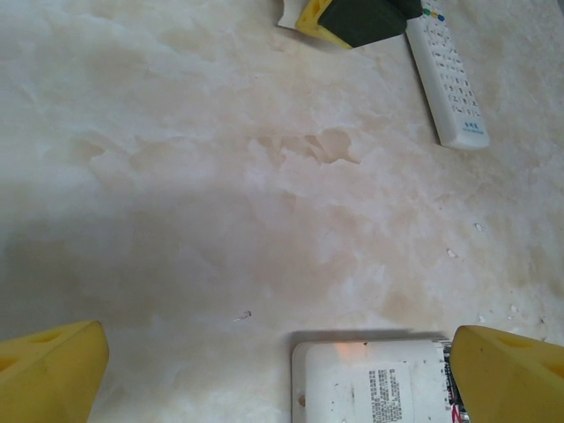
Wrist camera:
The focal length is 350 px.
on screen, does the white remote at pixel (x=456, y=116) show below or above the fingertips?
above
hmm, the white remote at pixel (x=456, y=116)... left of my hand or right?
right
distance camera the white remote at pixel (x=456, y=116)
28.5 centimeters
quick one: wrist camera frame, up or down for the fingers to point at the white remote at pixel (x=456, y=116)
up
